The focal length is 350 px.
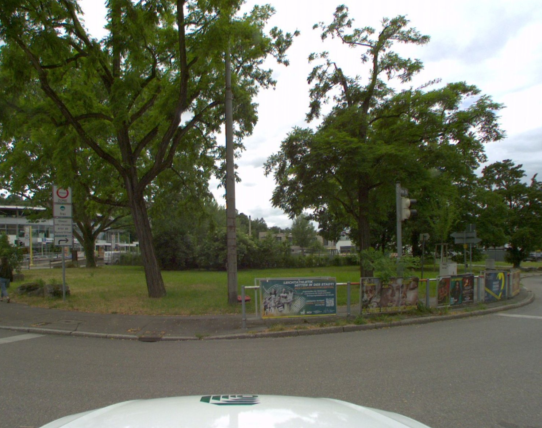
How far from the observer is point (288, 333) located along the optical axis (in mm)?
7707

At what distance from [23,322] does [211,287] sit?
8241 mm

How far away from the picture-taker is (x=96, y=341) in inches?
273

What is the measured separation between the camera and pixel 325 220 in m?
30.9

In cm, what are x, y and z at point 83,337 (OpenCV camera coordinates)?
(-421, 270, 714)

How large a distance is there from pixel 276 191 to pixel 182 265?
1748 centimetres

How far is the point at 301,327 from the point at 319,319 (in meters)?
1.02

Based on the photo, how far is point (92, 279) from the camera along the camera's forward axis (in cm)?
1868

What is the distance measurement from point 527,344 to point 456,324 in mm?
2187

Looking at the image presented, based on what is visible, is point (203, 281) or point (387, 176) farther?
point (203, 281)

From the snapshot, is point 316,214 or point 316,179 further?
point 316,214

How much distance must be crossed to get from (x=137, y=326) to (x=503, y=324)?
8.76 m

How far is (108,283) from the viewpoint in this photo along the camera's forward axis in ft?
55.3

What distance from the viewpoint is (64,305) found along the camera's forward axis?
10.5 meters

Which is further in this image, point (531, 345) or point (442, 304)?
point (442, 304)

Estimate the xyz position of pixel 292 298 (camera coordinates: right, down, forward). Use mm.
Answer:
(461, 1992, 8364)

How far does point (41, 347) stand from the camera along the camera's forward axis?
6.12 meters

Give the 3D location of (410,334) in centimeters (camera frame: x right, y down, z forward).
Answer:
(293, 257, 780)

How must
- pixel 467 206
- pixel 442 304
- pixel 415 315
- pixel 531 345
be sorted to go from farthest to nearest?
pixel 467 206, pixel 442 304, pixel 415 315, pixel 531 345

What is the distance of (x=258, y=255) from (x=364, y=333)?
82.0ft

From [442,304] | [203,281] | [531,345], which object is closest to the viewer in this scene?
[531,345]

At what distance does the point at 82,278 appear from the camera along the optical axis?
64.0 feet

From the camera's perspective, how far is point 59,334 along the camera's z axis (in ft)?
24.1
